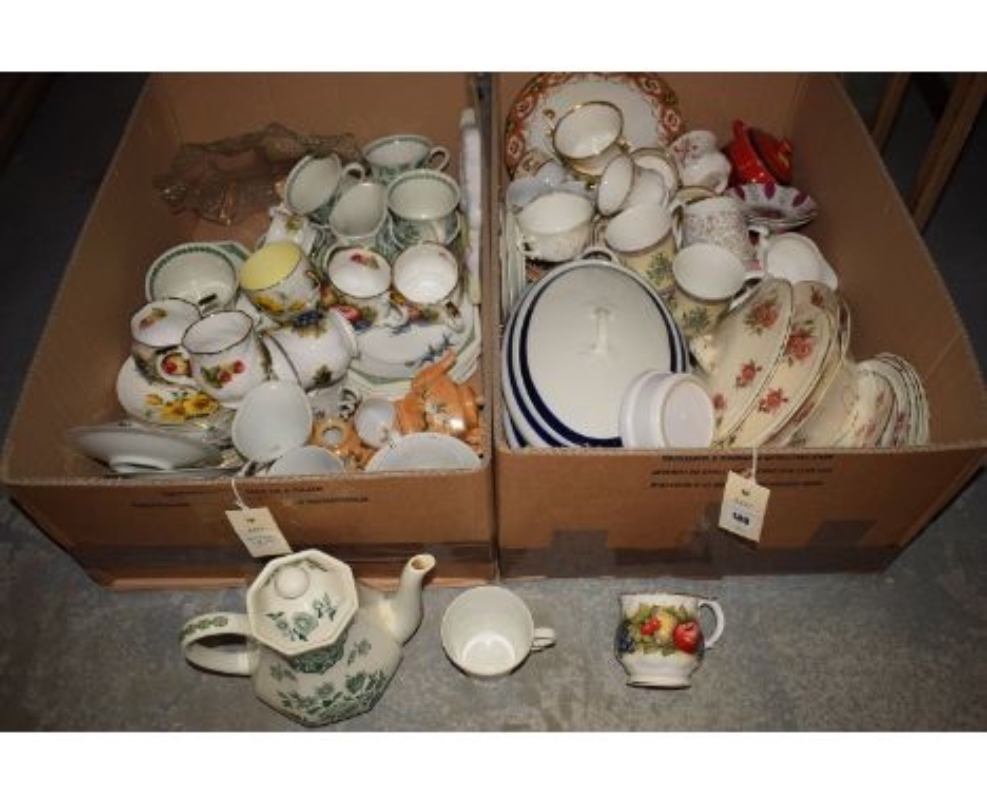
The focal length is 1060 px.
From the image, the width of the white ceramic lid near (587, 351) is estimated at 167 mm.
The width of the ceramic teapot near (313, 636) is 204 mm.
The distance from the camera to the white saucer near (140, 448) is 993 mm.
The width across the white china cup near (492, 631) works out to 89 mm.
